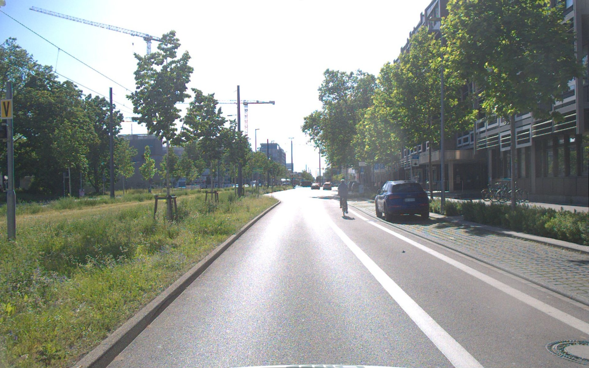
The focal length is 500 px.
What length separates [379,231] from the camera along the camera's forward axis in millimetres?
17298

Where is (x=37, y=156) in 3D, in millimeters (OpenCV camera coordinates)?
(-37037, -3242, 70099)

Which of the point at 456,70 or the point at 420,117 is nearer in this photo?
the point at 456,70

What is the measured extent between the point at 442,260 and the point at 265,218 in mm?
14570

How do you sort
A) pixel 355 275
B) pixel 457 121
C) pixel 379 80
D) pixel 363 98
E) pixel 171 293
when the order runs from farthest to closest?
pixel 363 98
pixel 379 80
pixel 457 121
pixel 355 275
pixel 171 293

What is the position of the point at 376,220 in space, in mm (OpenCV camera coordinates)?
(3710, 1781, 23750)

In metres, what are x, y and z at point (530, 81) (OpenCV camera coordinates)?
(6.99, -2.88, 14.98)

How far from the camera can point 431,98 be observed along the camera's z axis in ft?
86.6

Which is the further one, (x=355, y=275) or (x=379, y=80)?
(x=379, y=80)

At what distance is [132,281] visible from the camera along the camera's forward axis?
6.62 metres

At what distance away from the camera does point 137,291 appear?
679 cm

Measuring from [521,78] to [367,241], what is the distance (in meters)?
7.09

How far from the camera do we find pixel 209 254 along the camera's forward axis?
10.8 meters

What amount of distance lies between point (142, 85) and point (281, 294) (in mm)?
11386

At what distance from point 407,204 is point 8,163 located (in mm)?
61143

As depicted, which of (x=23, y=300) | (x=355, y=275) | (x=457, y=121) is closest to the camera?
(x=23, y=300)

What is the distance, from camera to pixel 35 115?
5935 cm

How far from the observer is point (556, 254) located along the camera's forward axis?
34.6 feet

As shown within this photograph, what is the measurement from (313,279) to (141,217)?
10.7 m

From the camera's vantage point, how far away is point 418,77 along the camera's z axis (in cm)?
2540

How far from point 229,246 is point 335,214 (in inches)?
621

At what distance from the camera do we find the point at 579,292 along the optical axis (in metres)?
7.21
